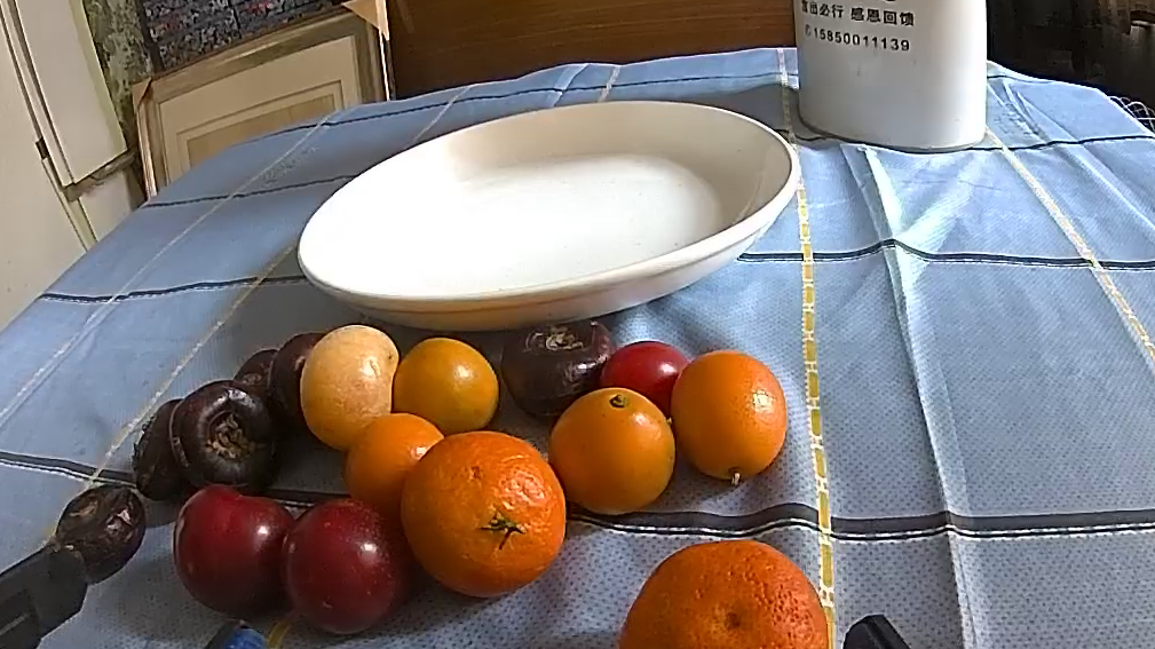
What is the true 3D distance from the small red fruit at (x=643, y=371) to the blue checked tablecloth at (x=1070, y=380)?
=> The blue checked tablecloth lies at a distance from the small red fruit of about 16.6 centimeters.
What's the actual width across the larger mandarin?
=> A grasp on the larger mandarin requires a jaw opening of about 4.3 centimeters.
The larger mandarin at (x=483, y=514) to the white oval dish at (x=544, y=214), how far?
=> The larger mandarin and the white oval dish are 24.2 centimeters apart.
